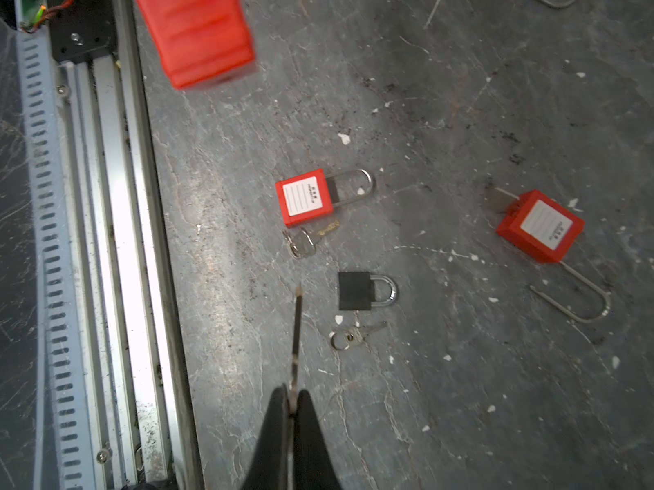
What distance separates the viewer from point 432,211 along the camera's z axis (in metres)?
0.267

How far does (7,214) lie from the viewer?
0.817ft

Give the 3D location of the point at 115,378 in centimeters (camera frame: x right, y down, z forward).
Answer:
(-20.5, 12.1, 24.1)

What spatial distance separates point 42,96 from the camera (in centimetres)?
26.2

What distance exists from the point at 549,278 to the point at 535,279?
11 mm

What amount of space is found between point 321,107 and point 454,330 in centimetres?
22.9

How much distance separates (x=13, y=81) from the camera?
0.262 m

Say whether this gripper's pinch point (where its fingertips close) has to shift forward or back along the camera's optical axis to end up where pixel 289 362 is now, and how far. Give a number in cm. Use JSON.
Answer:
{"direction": "forward", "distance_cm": 15.6}

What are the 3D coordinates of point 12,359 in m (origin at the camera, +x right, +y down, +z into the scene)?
(-0.315, 0.108, 0.236)

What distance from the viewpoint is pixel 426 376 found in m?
0.254

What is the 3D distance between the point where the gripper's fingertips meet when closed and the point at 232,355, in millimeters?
179

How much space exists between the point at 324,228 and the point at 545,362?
0.701ft

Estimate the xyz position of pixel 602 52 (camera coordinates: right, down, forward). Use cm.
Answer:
(24.4, -16.2, 28.5)

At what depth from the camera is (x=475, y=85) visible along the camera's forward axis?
27.9cm

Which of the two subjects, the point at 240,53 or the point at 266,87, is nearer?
the point at 240,53

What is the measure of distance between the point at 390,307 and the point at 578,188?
0.624ft

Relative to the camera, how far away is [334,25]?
281 millimetres

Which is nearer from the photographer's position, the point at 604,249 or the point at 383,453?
the point at 383,453

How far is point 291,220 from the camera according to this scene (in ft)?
0.793

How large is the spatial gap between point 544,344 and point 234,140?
1.070 ft

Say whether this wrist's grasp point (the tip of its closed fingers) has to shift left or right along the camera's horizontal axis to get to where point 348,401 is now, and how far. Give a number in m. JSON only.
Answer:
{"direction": "right", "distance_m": 0.031}

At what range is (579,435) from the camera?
255 millimetres

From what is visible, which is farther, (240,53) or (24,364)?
(24,364)

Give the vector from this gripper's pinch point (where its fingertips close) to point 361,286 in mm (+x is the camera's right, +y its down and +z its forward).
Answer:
(42, -16, 155)

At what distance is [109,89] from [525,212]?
1.361 feet
